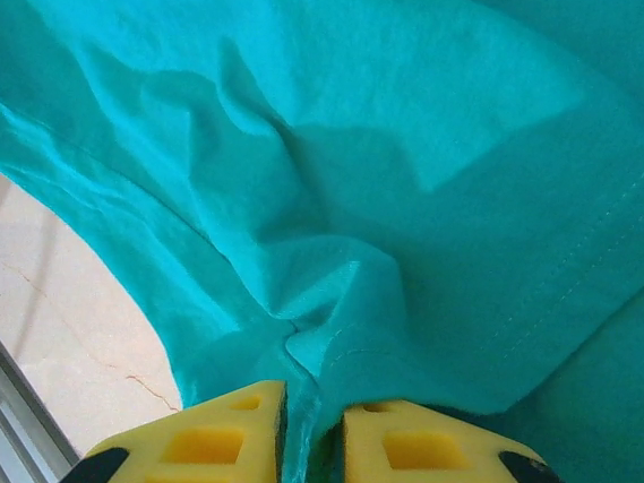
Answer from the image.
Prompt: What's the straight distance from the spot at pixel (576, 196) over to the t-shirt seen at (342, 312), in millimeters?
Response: 69

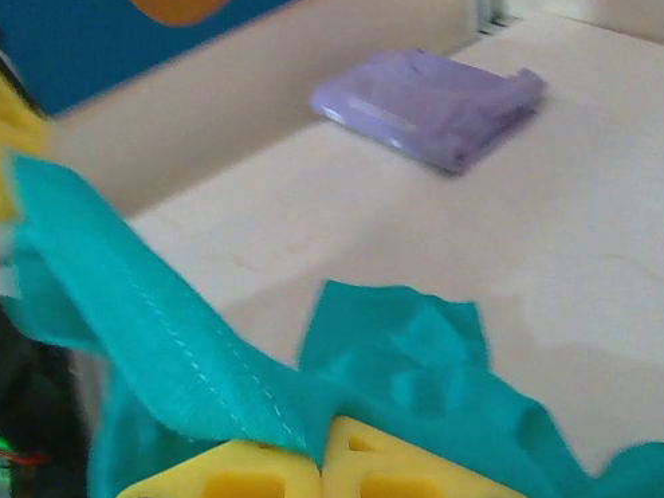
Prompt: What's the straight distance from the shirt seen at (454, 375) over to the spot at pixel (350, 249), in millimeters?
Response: 191

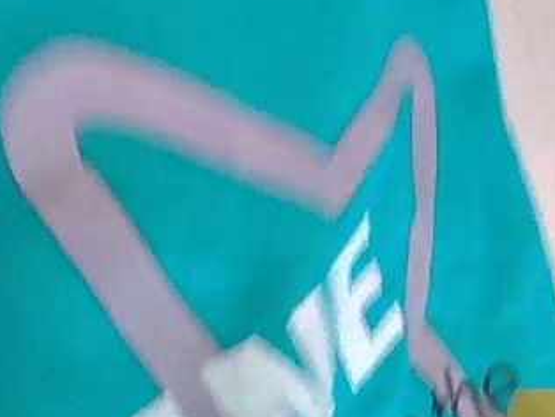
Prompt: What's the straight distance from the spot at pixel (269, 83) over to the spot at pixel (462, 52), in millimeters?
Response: 86

